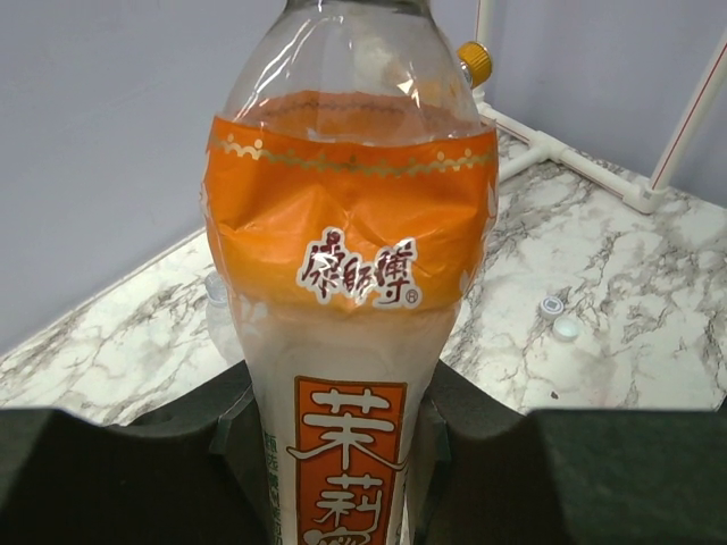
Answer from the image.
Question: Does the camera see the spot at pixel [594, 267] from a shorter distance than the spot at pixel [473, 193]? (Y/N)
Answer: N

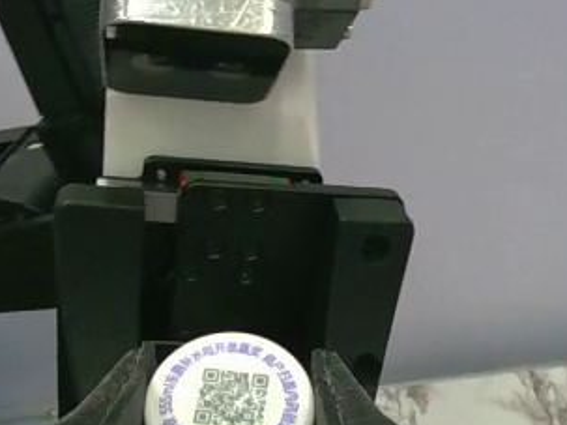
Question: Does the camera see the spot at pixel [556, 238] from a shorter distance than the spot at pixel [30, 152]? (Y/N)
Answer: N

